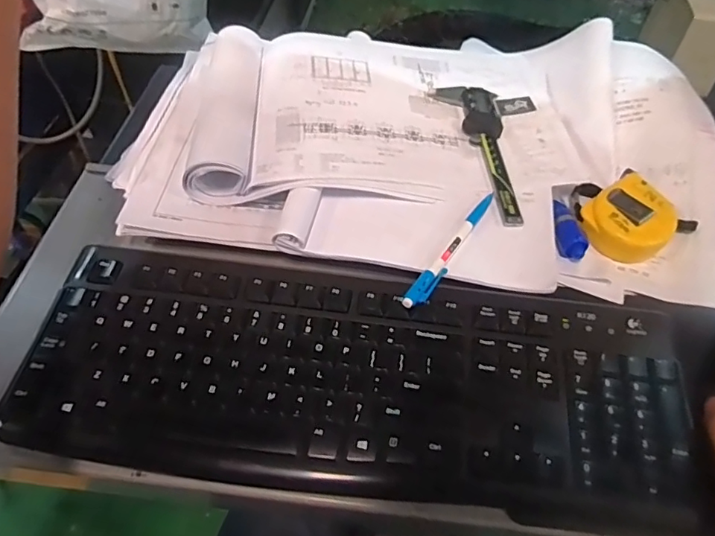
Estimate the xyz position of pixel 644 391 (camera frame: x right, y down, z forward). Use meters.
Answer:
(0.187, 0.081, 0.336)

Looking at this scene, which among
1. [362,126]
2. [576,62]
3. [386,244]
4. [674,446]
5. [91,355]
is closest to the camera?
[674,446]

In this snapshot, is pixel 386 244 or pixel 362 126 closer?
pixel 386 244

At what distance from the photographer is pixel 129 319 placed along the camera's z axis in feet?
1.22

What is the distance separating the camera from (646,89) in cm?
49.6

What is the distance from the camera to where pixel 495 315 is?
0.37m

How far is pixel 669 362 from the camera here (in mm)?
349

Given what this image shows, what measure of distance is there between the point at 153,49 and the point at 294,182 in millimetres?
426

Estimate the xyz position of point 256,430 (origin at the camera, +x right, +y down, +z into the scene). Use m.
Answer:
(-0.063, 0.101, 0.330)

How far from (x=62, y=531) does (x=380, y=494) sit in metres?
1.33

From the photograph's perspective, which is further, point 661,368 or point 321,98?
point 321,98

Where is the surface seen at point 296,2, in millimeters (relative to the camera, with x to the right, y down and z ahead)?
(-268, -1186, 2402)

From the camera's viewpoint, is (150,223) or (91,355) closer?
(91,355)

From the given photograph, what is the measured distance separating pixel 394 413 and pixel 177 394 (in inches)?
5.48

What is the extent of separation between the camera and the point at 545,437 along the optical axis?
32.3cm

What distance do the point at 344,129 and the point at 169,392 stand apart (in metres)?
0.25

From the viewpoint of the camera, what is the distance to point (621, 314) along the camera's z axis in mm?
376

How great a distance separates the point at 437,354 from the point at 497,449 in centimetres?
7.1

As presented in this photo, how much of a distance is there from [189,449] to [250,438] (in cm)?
3.8

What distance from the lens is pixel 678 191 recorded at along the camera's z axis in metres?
0.45

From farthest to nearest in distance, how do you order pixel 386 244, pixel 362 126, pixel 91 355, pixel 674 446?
pixel 362 126
pixel 386 244
pixel 91 355
pixel 674 446

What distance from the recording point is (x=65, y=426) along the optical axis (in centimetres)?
33.5

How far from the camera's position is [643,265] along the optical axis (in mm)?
424
